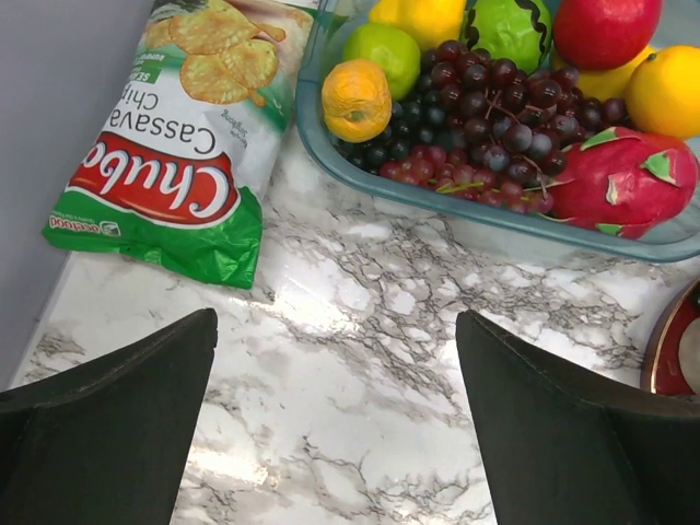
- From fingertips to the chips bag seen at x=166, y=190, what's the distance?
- 22 cm
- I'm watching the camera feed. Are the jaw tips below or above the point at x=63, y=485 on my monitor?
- above
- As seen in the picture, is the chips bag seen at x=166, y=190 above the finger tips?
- yes
